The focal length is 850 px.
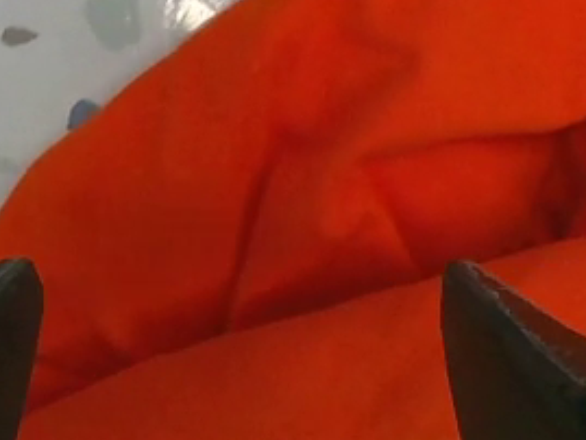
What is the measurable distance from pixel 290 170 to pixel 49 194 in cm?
6.3

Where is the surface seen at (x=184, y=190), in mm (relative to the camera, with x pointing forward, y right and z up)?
(220, -28, 8)

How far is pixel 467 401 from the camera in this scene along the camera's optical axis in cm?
13.3

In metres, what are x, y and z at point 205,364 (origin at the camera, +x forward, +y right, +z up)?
(0.209, -0.021, -0.035)

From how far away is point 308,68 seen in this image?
0.740 ft

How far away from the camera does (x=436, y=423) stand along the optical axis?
0.212 meters

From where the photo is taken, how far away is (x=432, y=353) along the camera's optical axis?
0.688 feet

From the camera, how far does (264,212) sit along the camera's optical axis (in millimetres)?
227

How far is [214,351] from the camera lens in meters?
0.210

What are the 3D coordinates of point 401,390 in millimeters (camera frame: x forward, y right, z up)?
(209, 26, -41)

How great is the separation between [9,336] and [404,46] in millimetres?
133

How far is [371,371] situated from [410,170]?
0.196ft

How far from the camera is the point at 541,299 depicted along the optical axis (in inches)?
8.66

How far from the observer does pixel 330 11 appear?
22.1 cm

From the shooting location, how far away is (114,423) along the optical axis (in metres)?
0.207

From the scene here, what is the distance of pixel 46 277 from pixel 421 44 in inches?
4.53

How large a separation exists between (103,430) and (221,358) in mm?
32

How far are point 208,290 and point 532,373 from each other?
0.137 meters
